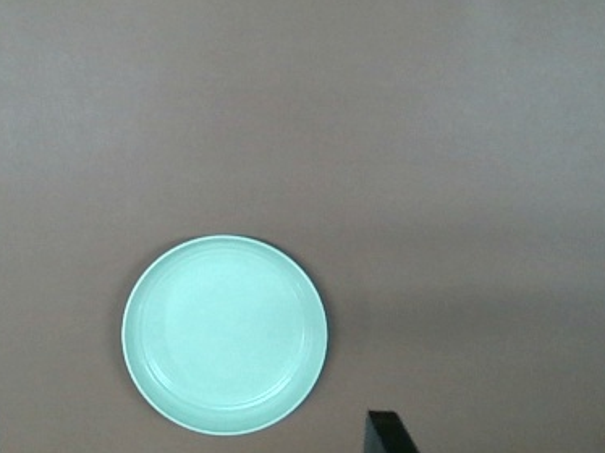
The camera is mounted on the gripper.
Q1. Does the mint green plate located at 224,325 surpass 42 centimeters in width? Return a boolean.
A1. false

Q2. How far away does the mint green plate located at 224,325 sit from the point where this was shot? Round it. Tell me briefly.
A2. The mint green plate located at 224,325 has a depth from the camera of 25 inches.

